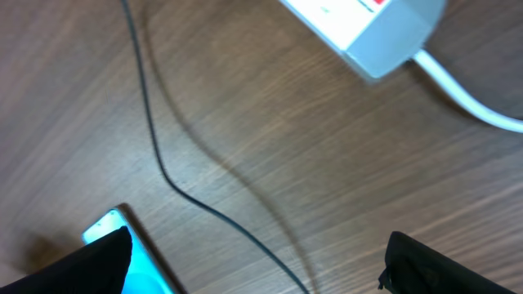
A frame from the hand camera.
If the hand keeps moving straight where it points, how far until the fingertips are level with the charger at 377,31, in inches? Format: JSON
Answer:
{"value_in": 4.3}
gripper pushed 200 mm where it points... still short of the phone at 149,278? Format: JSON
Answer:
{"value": false}
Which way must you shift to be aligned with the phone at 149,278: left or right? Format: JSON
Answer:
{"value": "left"}
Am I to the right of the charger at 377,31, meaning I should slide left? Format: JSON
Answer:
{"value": false}
